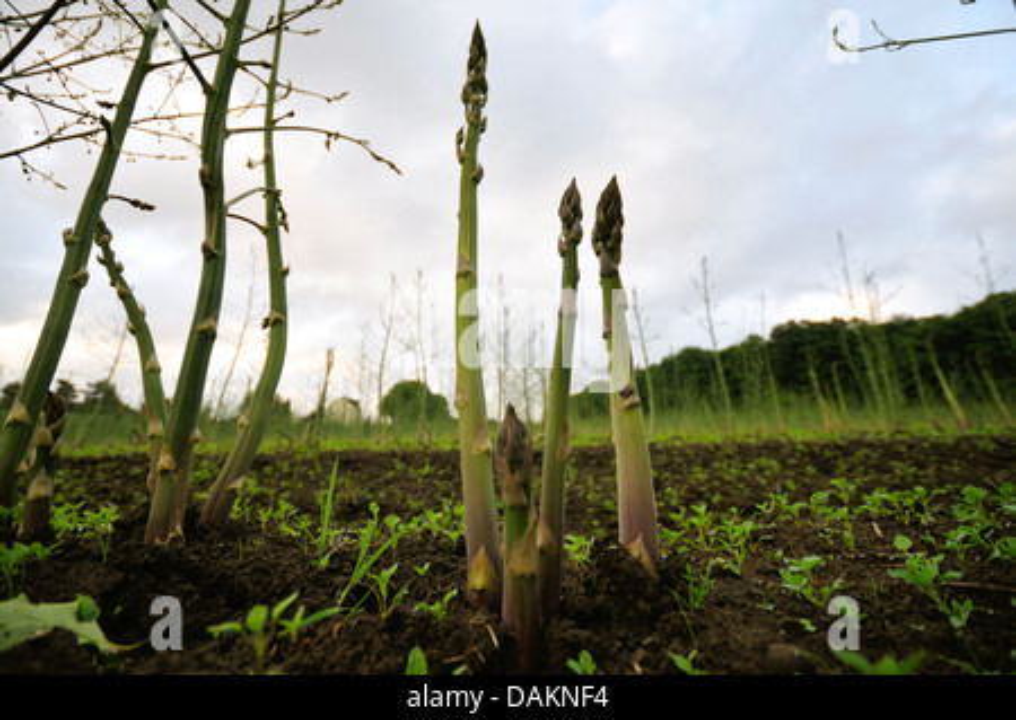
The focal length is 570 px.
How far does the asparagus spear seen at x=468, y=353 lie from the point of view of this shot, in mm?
263
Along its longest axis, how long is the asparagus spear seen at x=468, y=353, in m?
0.265
